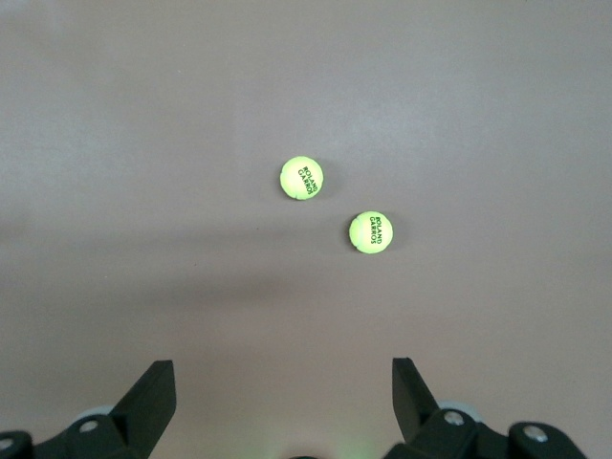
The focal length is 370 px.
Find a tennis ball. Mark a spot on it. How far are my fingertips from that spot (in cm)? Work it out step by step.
Where the fingertips would meet: at (283, 365), depth: about 16.4 cm
Tennis ball: at (300, 174), depth: about 57.0 cm
Forward = object depth - fingertip depth = 57.0 - 16.4 = 40.6 cm
Right of the fingertips: about -0.1 cm
Down from the fingertips: about -14.7 cm
Straight-line distance = sqrt(forward^2 + right^2 + down^2) = sqrt(40.6^2 + (-0.1)^2 + (-14.7)^2) = 43.2 cm
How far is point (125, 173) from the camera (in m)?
0.63
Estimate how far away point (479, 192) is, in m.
0.63
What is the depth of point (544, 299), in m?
0.65
